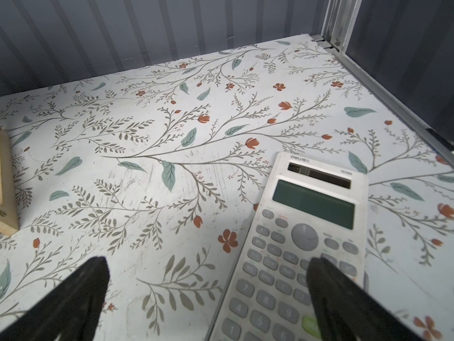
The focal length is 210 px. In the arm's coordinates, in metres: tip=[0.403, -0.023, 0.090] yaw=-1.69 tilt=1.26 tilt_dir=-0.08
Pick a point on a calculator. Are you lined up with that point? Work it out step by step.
Calculator: at (297, 250)
Going straight down, the gripper lands at: (222, 304)
Error right in the picture ≈ 0.057 m
Error up in the picture ≈ 0.031 m
Picture right, in the arm's axes = (cos(yaw), sin(yaw)) = (cos(-1.69), sin(-1.69)) = (-0.119, -0.993)
Picture up, in the arm's axes = (-sin(yaw), cos(yaw)) = (0.993, -0.119)
Move = error right × picture right + error up × picture up = 0.057 × (-0.119, -0.993) + 0.031 × (0.993, -0.119) = (0.024, -0.060) m
Target = tip + move = (0.403, -0.023) + (0.024, -0.060) = (0.427, -0.083) m
Distance to move = √(0.024² + (-0.060)²) = 0.065 m
Lined up (within 0.02 m)? 0.065 ≥ 0.02, so no
